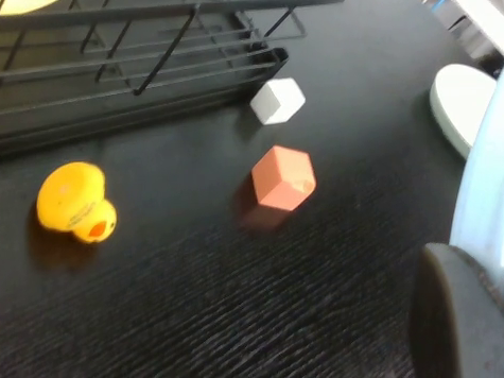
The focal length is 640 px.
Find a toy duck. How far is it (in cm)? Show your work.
Location: (71, 205)
Endpoints: (41, 186), (115, 213)
Size in the image = √((115 − 41)² + (213 − 186)²) = 79 px
Actual size ≈ 5.1 cm
Distance = focal length × actual size / size in the image = 640 × 5.1 / 79 = 41.3 cm
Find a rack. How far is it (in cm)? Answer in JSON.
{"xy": [150, 43], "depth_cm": 58.6}
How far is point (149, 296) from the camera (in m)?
0.43
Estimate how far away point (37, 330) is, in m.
0.38
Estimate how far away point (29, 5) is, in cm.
51.3
